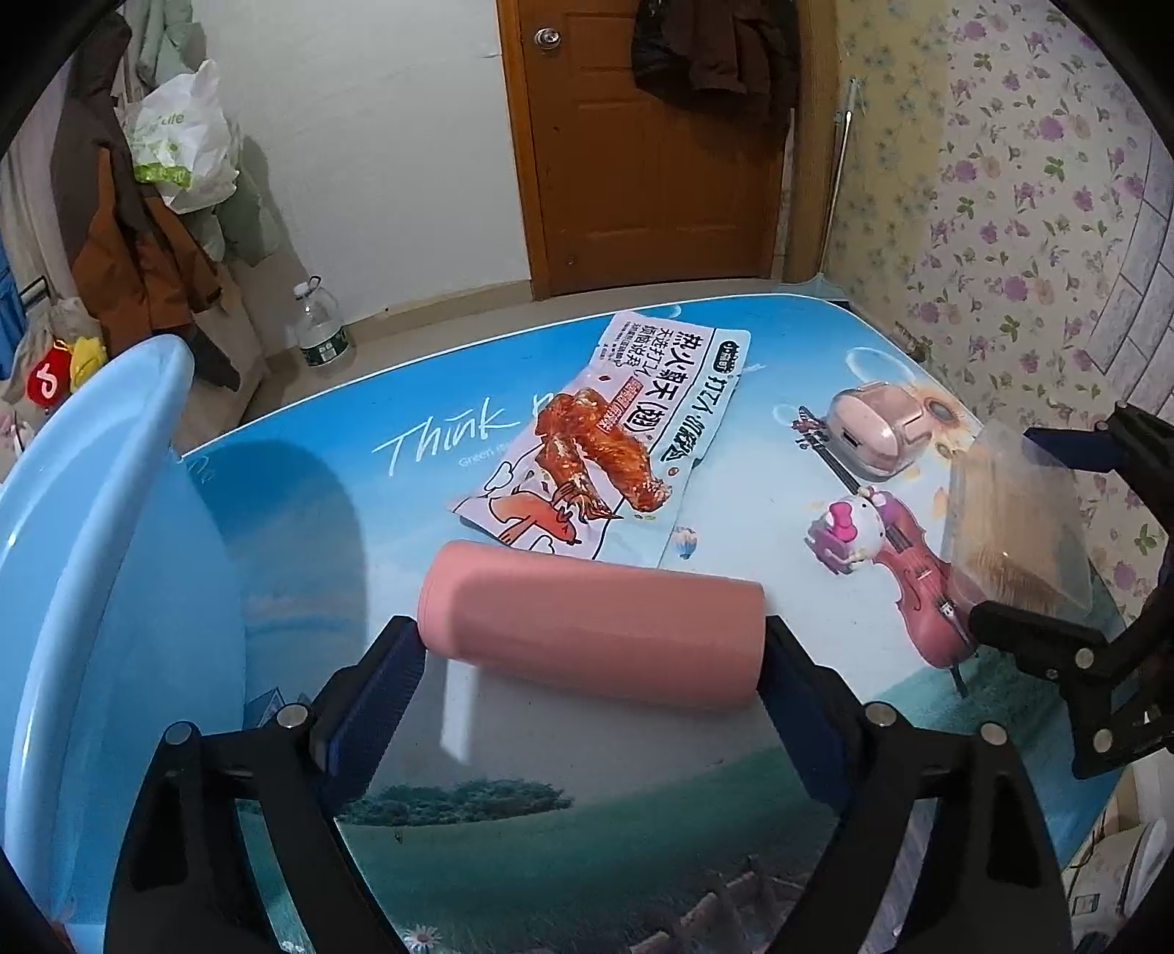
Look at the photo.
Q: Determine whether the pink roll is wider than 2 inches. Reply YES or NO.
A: NO
